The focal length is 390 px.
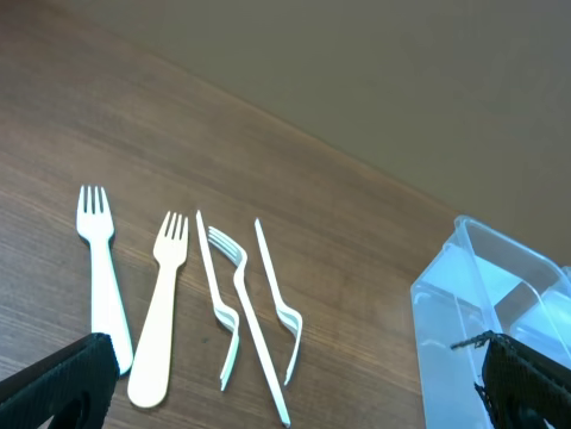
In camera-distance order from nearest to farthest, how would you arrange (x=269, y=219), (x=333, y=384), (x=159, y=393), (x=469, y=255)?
1. (x=159, y=393)
2. (x=333, y=384)
3. (x=469, y=255)
4. (x=269, y=219)

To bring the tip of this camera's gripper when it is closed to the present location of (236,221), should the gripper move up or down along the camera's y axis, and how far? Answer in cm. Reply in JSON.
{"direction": "up", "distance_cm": 2.7}

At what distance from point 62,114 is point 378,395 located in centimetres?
39.2

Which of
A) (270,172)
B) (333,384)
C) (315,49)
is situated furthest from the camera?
(315,49)

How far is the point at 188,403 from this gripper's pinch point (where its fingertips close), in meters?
0.177

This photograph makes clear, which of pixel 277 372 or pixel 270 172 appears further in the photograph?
pixel 270 172

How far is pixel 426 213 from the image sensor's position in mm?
587

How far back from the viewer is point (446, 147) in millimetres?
578

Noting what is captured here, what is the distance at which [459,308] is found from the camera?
0.320m

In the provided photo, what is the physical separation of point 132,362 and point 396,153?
485 mm

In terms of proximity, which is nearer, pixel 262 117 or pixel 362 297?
pixel 362 297

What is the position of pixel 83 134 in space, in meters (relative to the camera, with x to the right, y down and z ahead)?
(-0.196, -0.078, 0.384)

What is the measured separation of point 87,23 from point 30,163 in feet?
1.131

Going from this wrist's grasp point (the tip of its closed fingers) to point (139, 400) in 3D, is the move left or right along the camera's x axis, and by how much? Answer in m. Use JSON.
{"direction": "left", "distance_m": 0.087}

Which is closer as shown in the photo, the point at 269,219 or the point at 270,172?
the point at 269,219

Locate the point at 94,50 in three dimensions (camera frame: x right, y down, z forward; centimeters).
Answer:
(-25.1, -21.5, 51.7)

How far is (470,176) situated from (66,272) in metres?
0.560

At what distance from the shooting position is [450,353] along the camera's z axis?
308 millimetres

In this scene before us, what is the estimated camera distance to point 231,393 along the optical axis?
0.254 meters

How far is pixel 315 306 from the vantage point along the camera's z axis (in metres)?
0.342

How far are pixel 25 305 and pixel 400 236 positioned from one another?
0.402 metres

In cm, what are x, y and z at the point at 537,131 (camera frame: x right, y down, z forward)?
(36.4, -11.9, 53.8)

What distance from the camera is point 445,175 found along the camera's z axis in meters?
0.605

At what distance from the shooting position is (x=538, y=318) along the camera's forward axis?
1.326ft

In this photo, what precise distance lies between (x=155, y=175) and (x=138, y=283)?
0.432ft

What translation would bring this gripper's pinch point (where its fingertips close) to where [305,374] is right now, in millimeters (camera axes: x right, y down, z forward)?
(12, 86, 192)

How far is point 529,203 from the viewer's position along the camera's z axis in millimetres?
603
